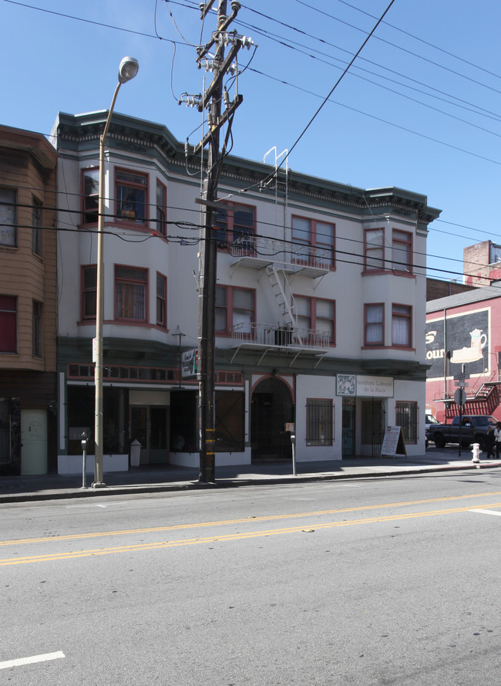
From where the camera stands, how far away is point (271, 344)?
22828mm

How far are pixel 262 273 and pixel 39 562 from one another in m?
17.0

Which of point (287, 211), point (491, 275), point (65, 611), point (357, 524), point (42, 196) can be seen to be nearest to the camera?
point (65, 611)

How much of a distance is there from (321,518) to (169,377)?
11.0 meters

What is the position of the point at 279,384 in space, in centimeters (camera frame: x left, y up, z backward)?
(-111, -160, -2380)

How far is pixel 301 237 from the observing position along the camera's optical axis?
24.2 m

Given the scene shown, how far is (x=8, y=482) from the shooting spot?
54.0 ft

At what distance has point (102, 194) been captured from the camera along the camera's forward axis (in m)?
15.7

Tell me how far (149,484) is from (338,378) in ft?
34.8

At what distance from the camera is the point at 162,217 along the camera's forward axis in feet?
67.8

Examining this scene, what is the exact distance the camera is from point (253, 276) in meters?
23.1

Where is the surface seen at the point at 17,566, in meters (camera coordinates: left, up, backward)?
(2.68, -2.56, -7.12)

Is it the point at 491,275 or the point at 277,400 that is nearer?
the point at 277,400

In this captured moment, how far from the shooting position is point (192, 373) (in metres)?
18.4

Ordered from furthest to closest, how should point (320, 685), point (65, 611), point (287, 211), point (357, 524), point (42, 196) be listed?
point (287, 211), point (42, 196), point (357, 524), point (65, 611), point (320, 685)

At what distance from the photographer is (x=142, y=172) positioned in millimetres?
19750

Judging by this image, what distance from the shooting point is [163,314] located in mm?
20859

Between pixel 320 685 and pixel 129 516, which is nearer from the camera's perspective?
pixel 320 685

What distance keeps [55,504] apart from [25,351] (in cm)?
584

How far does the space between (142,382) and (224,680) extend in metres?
16.1

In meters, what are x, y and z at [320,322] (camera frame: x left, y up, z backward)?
(-2.79, 0.80, -24.75)

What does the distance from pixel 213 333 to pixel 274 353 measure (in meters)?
6.38

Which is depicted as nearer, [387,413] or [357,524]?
[357,524]
